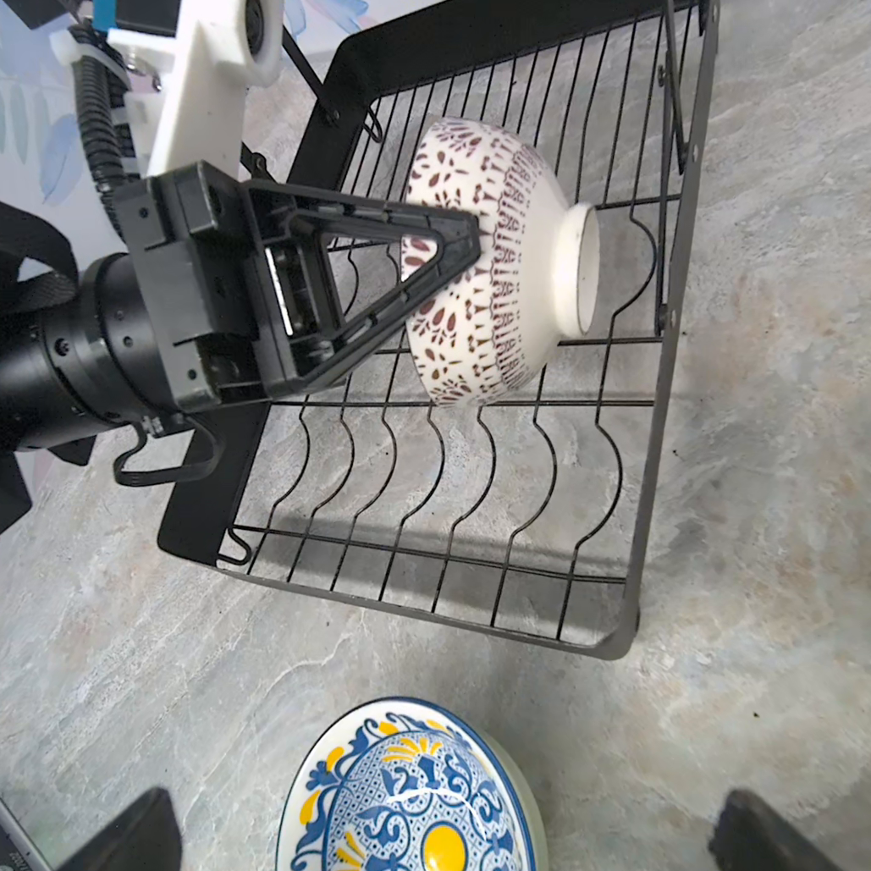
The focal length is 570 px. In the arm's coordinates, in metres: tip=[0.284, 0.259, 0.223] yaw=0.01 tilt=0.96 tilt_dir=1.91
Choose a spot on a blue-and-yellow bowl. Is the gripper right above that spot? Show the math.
Blue-and-yellow bowl: at (423, 859)
Where the gripper would land: (640, 792)
Gap right in the picture ≈ -0.099 m
Gap up in the picture ≈ -0.028 m
Picture right, in the arm's axes = (cos(yaw), sin(yaw)) = (cos(0.01), sin(0.01)) = (1.000, 0.010)
Picture up, in the arm's axes = (-sin(yaw), cos(yaw)) = (-0.010, 1.000)
Move = gap right * picture right + gap up * picture up = -0.099 * (1.000, 0.010) + (-0.028) * (-0.010, 1.000) = (-0.099, -0.029) m
New position = tip + move = (0.284, 0.259) + (-0.099, -0.029) = (0.185, 0.230) m
Distance to move = sqrt((-0.099)^2 + (-0.029)^2) = 0.103 m
Lined up (within 0.02 m)? 0.103 >= 0.02, so no
